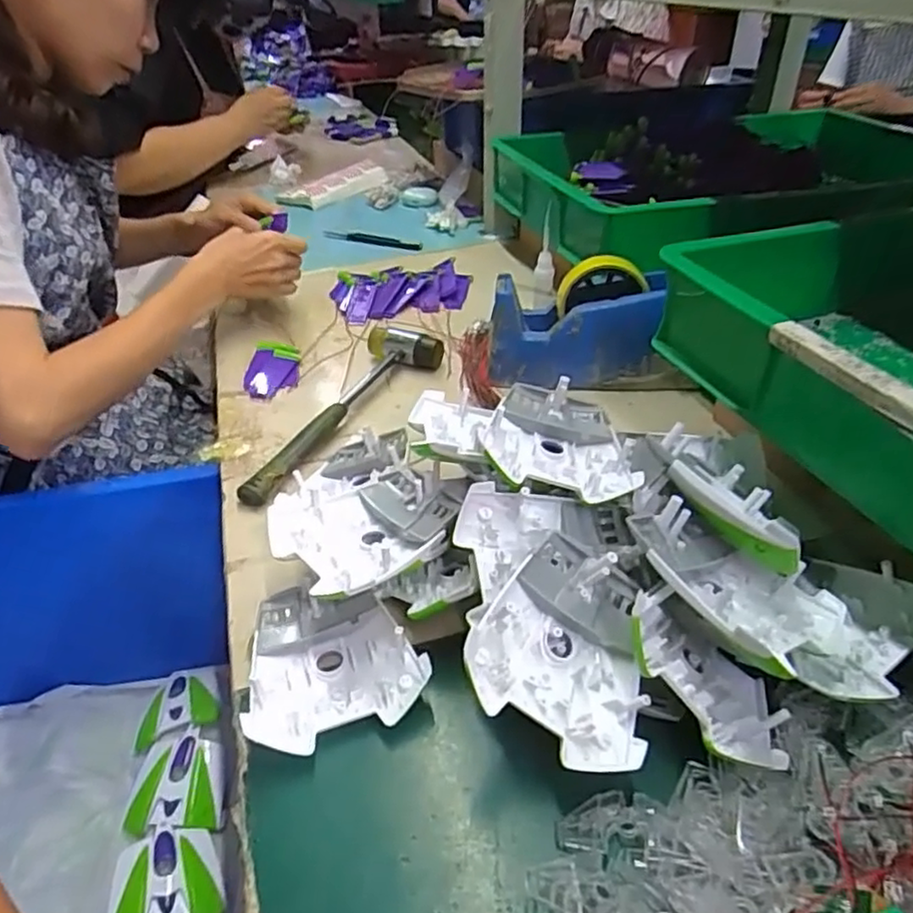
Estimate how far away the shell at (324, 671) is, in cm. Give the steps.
Opposite edges: (249, 672), (431, 671)
True size ≈ 11.0 cm
Size in the image = √((431 - 249)² + (672 - 671)²) = 182 px
Focal length ≈ 660 px
Distance from the camera = focal length × true size / size in the image = 660 × 11.0 / 182 = 39.9 cm
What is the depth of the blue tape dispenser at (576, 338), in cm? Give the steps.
Opposite edges: (491, 319), (662, 315)
True size ≈ 16.9 cm
Size in the image = √((662 - 491)² + (319 - 315)²) = 171 px
Distance from the camera = focal length × true size / size in the image = 660 × 16.9 / 171 = 65.2 cm
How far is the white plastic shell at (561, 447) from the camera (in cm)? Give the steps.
Opposite edges: (510, 389), (629, 493)
True size ≈ 10.6 cm
Size in the image = √((629 - 510)² + (493 - 389)²) = 158 px
Distance from the camera = focal length × true size / size in the image = 660 × 10.6 / 158 = 44.3 cm
